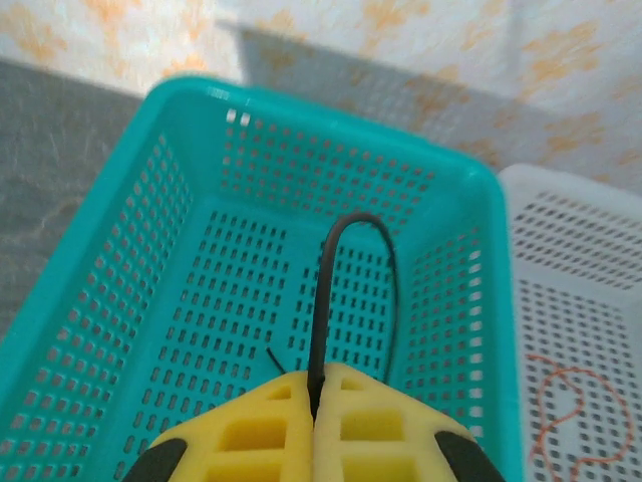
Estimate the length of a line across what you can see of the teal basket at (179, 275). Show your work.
True size: about 27.0 cm
Edges: (40, 279), (509, 279)
Apparent size = 509 - 40 = 469 px
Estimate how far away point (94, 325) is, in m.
0.23
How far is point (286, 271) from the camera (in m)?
0.34
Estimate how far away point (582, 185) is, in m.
0.33
